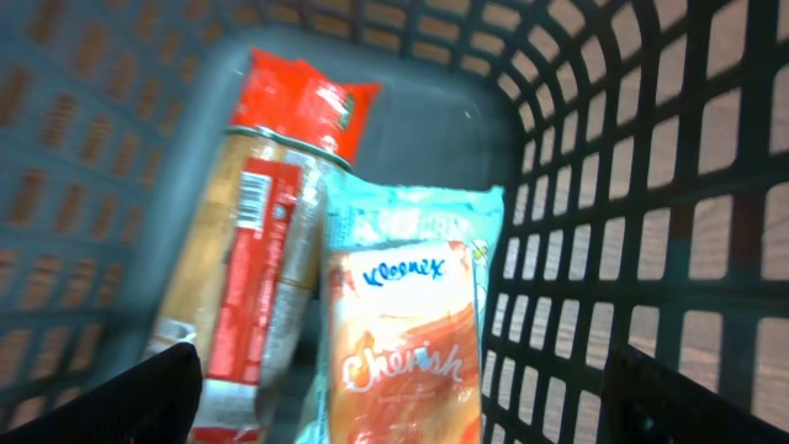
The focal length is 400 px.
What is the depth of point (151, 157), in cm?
23.9
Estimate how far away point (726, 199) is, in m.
0.121
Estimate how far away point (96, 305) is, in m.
0.223
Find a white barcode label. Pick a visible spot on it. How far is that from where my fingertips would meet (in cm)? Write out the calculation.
Where the fingertips would meet: pixel (391, 365), depth ≈ 9.5 cm
White barcode label: pixel (255, 183), depth ≈ 23.5 cm
Forward = object depth − fingertip depth = 23.5 − 9.5 = 14.0 cm
Right of the fingertips ≈ -8.1 cm
Down from the fingertips ≈ -5.7 cm
Straight-line distance = √(forward² + right² + down²) = √(14.0² + (-8.1)² + (-5.7)²) = 17.1 cm
